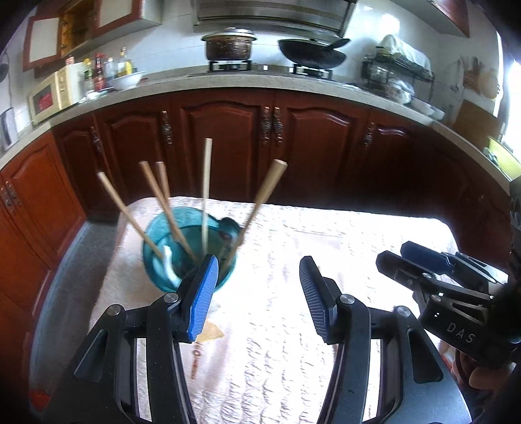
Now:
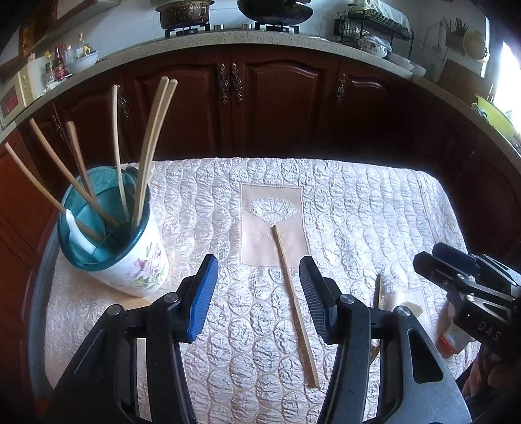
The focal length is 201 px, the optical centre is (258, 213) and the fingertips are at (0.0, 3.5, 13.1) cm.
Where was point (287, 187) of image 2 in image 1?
[329, 235]
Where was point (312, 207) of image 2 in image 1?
[347, 253]
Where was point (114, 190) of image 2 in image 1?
[195, 228]
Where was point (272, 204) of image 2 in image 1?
[316, 249]
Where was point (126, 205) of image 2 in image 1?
[206, 243]
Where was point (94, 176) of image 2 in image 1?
[177, 212]
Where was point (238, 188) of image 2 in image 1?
[290, 233]
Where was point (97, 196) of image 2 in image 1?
[179, 230]
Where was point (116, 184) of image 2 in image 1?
[198, 223]
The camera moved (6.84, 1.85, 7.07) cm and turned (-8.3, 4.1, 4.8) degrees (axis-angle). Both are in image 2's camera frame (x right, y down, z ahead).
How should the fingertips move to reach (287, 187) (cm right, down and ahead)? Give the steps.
Match in image 1: (329, 235)
Lens distortion: too large to triangulate
Depth ≈ 32.8 cm
Right of the camera ≈ 4.9 cm
Down from the camera ≈ -4.3 cm
Offset = (right, down, depth) - fingertips = (4.9, -4.3, 32.8) - (0.0, 3.5, 13.1) = (4.9, -7.8, 19.7) cm
If I closed now, would that point be between the fingertips? no
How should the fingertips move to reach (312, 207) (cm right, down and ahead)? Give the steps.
Match in image 1: (347, 253)
Lens distortion: too large to triangulate
Depth ≈ 32.6 cm
Right of the camera ≈ 9.0 cm
Down from the camera ≈ -1.0 cm
Offset = (right, down, depth) - fingertips = (9.0, -1.0, 32.6) - (0.0, 3.5, 13.1) = (9.0, -4.5, 19.5) cm
If I closed now, would that point be between the fingertips? no
